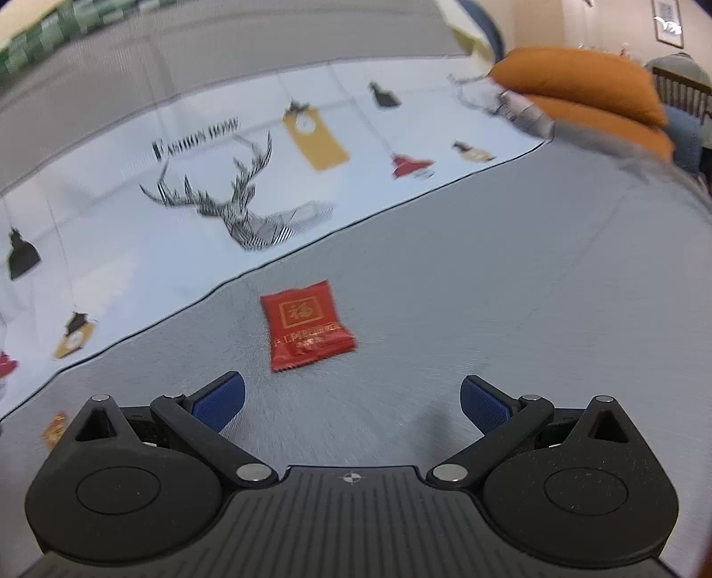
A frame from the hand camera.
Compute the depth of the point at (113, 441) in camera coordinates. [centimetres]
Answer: 5.6 centimetres
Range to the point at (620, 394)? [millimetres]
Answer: 146 millimetres
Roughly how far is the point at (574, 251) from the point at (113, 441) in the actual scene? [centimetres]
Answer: 35.1 centimetres
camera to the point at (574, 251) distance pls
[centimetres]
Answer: 26.8 centimetres
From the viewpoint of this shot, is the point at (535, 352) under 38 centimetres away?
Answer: Yes
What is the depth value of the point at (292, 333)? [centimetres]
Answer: 22.3 centimetres
